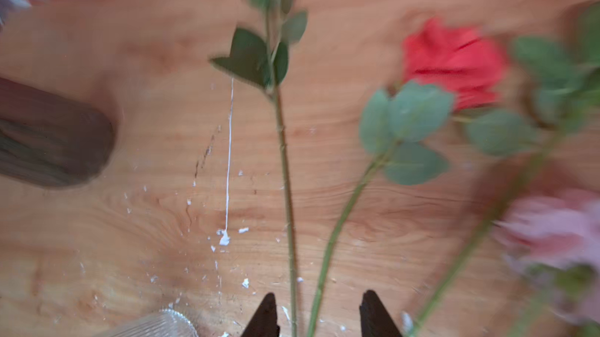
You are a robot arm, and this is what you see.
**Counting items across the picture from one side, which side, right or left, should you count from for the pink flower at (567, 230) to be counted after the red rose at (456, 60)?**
left

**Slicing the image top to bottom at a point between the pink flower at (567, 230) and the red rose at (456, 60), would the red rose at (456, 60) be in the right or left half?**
left

